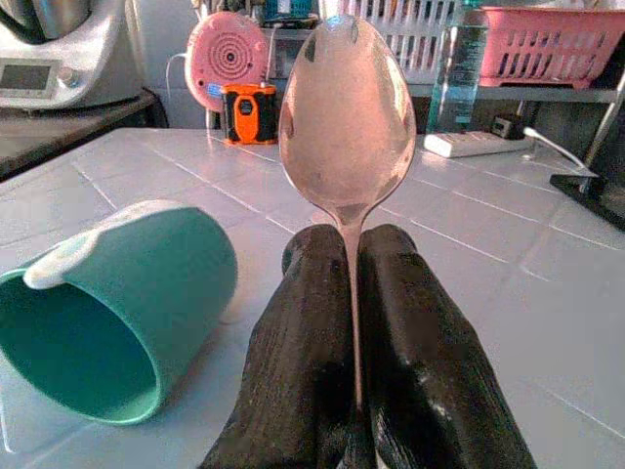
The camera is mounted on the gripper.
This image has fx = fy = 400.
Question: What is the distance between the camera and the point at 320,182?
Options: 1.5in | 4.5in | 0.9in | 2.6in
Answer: 4.5in

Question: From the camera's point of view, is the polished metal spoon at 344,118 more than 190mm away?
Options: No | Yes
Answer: No

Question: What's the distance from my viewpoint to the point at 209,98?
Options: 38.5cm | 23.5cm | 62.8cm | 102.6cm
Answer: 62.8cm

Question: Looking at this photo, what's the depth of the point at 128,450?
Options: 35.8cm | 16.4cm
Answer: 16.4cm

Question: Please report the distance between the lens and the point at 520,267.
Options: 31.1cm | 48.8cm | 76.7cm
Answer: 31.1cm

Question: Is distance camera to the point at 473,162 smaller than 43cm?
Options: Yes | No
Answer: No

